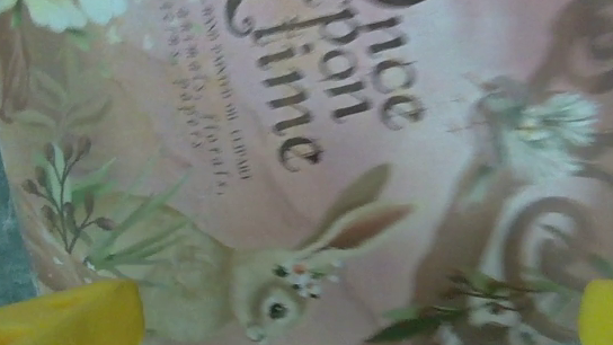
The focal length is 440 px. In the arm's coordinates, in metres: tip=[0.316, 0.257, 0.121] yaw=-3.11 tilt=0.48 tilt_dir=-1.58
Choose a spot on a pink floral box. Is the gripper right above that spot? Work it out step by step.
Pink floral box: at (366, 94)
Spot straight below the gripper: (359, 273)
Offset right in the picture ≈ 0.001 m
Offset up in the picture ≈ 0.046 m
Picture right, in the arm's axes = (cos(yaw), sin(yaw)) = (cos(-3.11), sin(-3.11)) = (-1.000, -0.032)
Picture up, in the arm's axes = (-sin(yaw), cos(yaw)) = (0.032, -1.000)
Move = offset right × picture right + offset up × picture up = 0.001 × (-1.000, -0.032) + 0.046 × (0.032, -1.000) = (0.000, -0.046) m
Goal = tip + move = (0.316, 0.257) + (0.000, -0.046) = (0.316, 0.211) m
Distance to move = √(0.000² + (-0.046)²) = 0.046 m
Lined up (within 0.02 m)? 0.046 ≥ 0.02, so no
